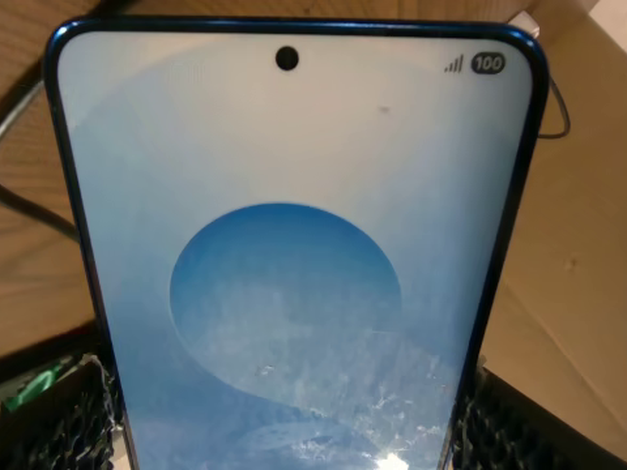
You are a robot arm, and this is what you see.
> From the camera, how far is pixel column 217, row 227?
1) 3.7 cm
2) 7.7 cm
2) 7.7 cm
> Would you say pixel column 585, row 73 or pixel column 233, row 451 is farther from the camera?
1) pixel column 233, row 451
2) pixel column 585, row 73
2) pixel column 585, row 73
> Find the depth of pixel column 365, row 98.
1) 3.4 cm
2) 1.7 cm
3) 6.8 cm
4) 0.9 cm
3) 6.8 cm
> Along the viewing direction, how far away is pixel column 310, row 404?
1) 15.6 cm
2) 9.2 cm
2) 9.2 cm
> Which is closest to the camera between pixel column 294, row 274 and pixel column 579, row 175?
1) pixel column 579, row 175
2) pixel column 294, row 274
2) pixel column 294, row 274
